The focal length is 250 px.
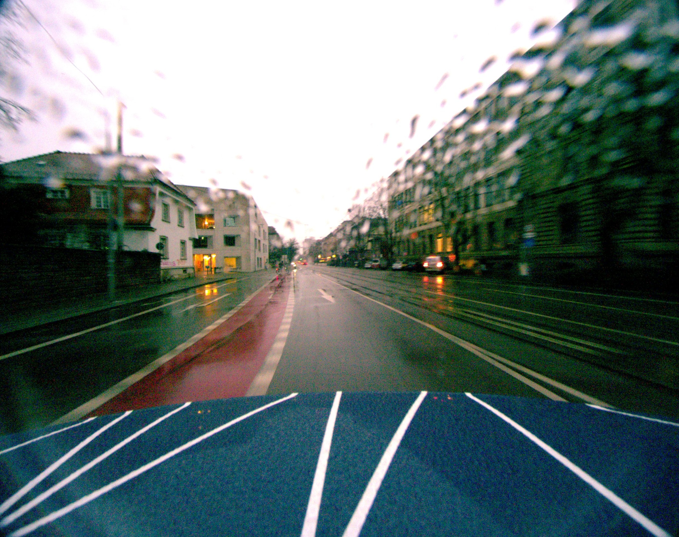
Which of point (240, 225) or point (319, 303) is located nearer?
point (319, 303)

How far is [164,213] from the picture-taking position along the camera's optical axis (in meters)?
22.1

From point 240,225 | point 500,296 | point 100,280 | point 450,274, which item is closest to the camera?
point 500,296

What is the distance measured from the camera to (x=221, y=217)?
41407mm

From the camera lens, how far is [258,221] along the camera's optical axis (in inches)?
2006

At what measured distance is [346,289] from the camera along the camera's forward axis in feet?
48.1

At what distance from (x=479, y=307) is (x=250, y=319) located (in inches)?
287

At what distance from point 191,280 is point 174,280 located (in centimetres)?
136

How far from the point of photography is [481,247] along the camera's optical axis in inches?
1149

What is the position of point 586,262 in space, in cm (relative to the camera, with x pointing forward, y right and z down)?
(1794, 1762, -43)

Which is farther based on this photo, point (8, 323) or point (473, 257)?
point (473, 257)

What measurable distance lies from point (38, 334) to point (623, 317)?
620 inches

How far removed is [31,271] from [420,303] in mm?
14927

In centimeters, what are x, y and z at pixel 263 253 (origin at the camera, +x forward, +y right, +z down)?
(5704, -1736, -335)

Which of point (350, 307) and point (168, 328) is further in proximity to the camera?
point (350, 307)

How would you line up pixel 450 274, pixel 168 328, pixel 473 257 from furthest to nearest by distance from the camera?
1. pixel 473 257
2. pixel 450 274
3. pixel 168 328

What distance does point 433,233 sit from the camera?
3830 cm

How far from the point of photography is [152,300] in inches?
493

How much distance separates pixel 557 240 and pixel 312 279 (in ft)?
67.4

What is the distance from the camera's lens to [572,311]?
7.34 metres

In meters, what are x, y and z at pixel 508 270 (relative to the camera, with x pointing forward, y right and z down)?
(24.82, 16.64, 0.22)

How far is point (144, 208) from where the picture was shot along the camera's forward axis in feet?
63.1

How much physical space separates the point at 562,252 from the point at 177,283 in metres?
30.6
